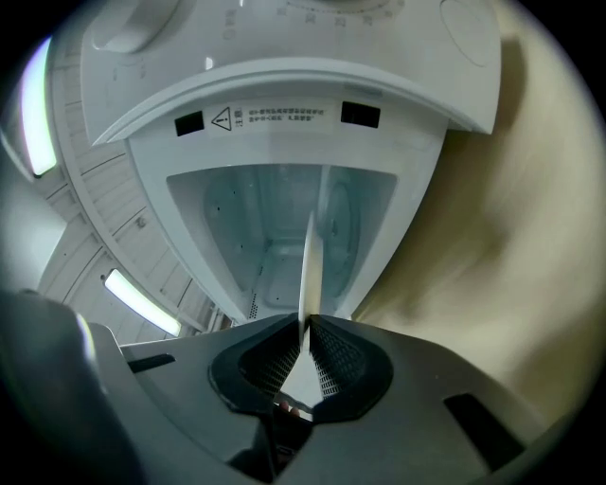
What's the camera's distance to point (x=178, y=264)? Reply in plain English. Its depth is about 182.7 centimetres.
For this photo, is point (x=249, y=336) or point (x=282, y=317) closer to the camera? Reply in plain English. Point (x=249, y=336), it seems.
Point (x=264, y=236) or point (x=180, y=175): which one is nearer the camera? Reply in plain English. Closer: point (x=180, y=175)
